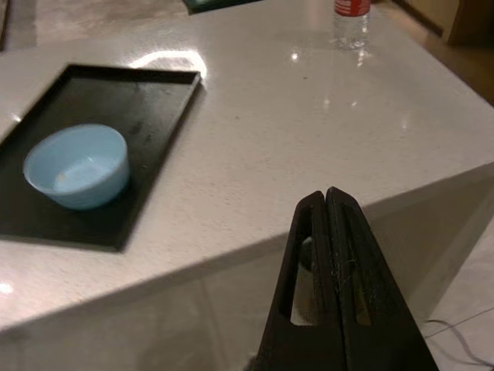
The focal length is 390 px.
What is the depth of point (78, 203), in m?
0.480
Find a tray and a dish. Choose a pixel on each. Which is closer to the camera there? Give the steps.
Tray: at (148, 114), depth: about 60.3 cm
Dish: at (76, 165), depth: about 53.1 cm
Compare the depths: 53.1 < 60.3
Closer to the camera: dish
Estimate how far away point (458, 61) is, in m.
2.210
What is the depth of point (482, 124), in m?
0.595
